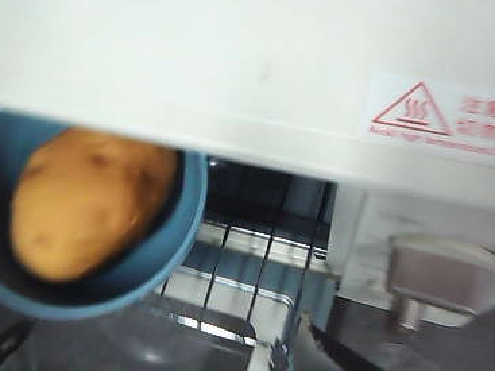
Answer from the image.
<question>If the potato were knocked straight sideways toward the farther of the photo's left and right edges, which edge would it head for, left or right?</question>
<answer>right</answer>
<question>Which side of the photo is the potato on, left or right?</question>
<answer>left</answer>
